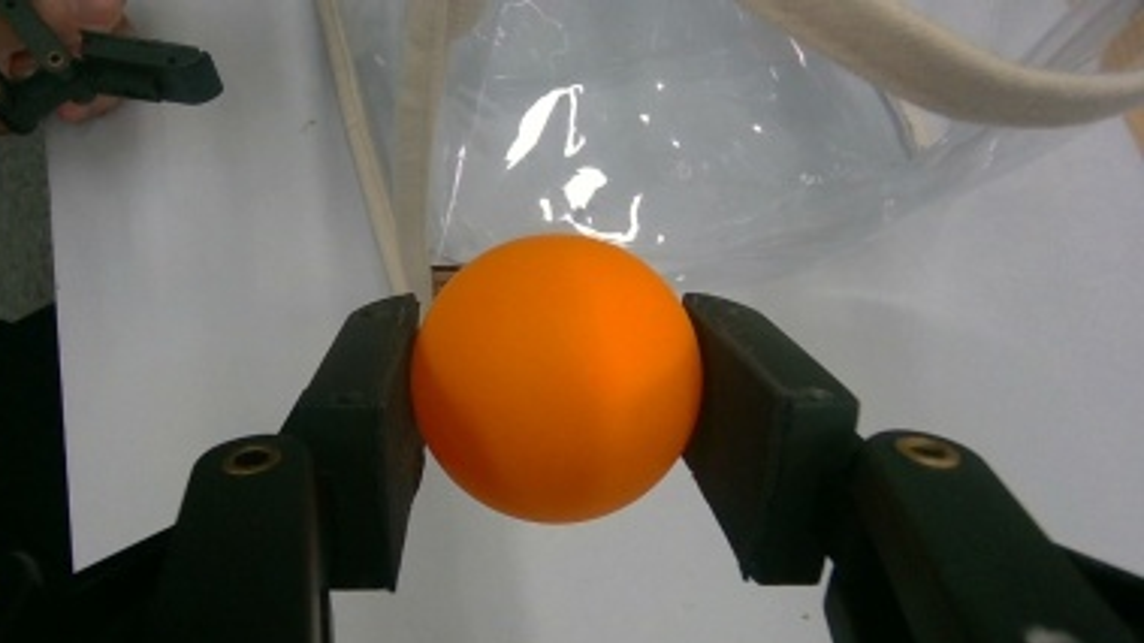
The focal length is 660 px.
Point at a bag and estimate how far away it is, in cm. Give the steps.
Pixel: (710, 131)
Edge pixels: (354, 149), (1039, 149)
Size in pixels = 1039 - 354 = 685 px
Physical size ≈ 31.2 cm
Distance = focal length · physical size / size in pixels = 660 · 31.2 / 685 = 30.1 cm
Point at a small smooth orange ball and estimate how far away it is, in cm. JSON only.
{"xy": [553, 363], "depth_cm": 8.7}
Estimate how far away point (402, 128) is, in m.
0.168
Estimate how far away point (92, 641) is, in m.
0.064
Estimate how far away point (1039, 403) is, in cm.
27.1
